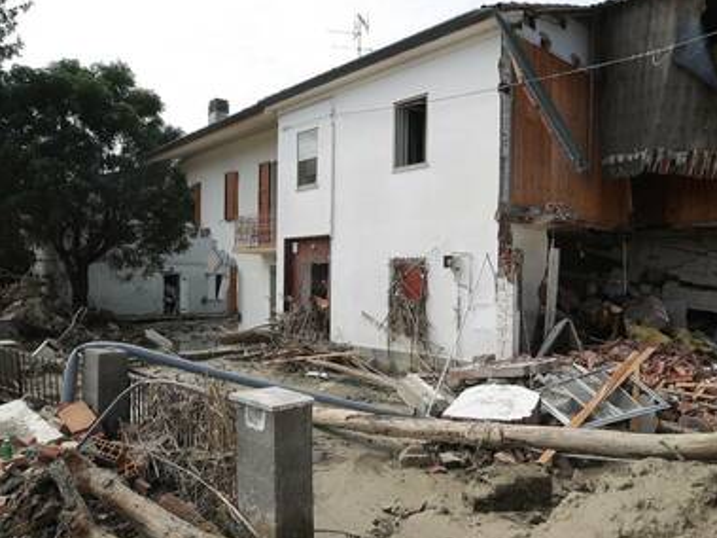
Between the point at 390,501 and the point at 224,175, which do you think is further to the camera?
the point at 224,175

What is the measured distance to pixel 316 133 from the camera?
1501 cm

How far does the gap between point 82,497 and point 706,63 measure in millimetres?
11207

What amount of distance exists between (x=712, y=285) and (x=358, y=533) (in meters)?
10.9

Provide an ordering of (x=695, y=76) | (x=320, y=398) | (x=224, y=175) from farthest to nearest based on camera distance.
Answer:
(x=224, y=175) > (x=695, y=76) > (x=320, y=398)

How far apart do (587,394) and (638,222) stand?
6638 mm

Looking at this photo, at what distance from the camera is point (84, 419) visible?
253 inches

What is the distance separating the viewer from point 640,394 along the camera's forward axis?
7.67 metres

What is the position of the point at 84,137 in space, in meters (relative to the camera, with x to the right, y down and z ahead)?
(-8.46, -4.03, 18.08)

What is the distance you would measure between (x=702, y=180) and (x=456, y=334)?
611 cm

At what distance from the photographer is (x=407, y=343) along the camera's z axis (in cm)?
1215

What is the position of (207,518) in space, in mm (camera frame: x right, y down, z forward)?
(-1274, 2107, 4742)

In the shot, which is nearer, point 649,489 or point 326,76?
point 649,489

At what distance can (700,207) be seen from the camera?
11.7 meters

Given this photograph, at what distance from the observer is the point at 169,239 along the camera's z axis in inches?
762

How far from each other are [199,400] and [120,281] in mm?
19598

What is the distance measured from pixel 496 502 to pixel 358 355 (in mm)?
7676

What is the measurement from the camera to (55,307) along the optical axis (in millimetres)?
18445

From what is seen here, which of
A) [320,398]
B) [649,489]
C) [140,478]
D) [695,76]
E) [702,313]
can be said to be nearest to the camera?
[649,489]

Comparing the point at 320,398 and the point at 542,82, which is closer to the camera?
the point at 320,398

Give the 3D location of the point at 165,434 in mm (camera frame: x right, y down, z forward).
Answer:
(-1893, 1637, 5578)

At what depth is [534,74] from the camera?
10.6m

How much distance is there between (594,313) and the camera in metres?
11.6
